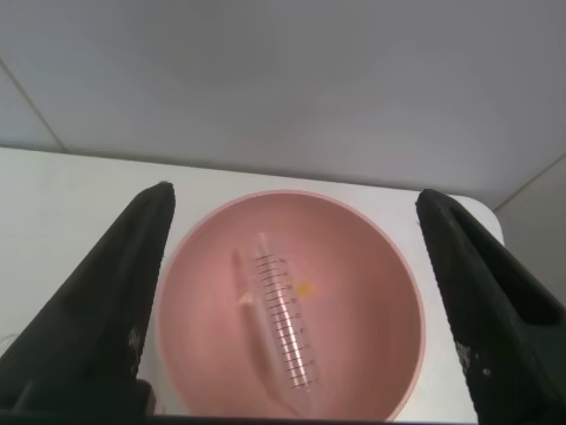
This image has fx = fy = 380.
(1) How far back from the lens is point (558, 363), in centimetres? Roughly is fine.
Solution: around 7 centimetres
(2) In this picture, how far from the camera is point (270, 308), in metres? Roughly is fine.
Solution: around 0.27 metres
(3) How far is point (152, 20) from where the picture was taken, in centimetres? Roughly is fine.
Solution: around 21 centimetres
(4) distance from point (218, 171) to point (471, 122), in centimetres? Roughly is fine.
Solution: around 20 centimetres
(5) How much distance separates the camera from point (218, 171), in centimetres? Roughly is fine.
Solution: around 33 centimetres
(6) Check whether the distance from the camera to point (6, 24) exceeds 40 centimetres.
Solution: no
